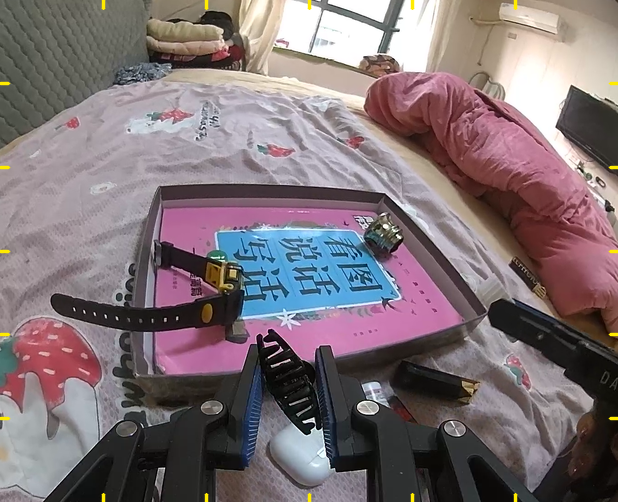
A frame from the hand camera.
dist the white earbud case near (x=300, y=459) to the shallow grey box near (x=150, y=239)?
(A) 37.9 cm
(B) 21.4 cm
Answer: (B) 21.4 cm
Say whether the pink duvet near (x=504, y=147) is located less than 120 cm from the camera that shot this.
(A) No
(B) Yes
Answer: (B) Yes
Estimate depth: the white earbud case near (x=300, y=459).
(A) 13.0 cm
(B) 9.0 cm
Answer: (A) 13.0 cm
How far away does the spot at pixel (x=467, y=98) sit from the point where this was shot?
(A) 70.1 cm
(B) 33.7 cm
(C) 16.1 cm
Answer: (A) 70.1 cm
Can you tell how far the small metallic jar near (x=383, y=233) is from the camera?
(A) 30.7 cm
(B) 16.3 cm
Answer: (A) 30.7 cm
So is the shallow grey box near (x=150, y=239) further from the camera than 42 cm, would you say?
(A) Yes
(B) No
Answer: (B) No
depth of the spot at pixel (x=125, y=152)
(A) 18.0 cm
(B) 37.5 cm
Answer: (B) 37.5 cm
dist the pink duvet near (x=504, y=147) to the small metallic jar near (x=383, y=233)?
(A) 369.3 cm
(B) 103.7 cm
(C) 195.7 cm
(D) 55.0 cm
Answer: (D) 55.0 cm
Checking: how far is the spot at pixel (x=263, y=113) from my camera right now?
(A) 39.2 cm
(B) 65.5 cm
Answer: (B) 65.5 cm
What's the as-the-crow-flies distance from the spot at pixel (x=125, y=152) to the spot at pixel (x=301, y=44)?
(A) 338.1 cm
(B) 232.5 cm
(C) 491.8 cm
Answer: (A) 338.1 cm
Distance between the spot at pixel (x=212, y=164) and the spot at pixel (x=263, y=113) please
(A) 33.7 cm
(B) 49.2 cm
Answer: (A) 33.7 cm
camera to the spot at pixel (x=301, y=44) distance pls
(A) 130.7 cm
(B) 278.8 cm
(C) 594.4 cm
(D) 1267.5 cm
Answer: (B) 278.8 cm
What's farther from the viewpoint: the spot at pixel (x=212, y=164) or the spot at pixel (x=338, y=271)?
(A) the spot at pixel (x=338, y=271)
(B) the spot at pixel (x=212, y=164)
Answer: (B) the spot at pixel (x=212, y=164)
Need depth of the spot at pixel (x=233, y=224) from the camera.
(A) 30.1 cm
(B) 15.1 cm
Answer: (A) 30.1 cm
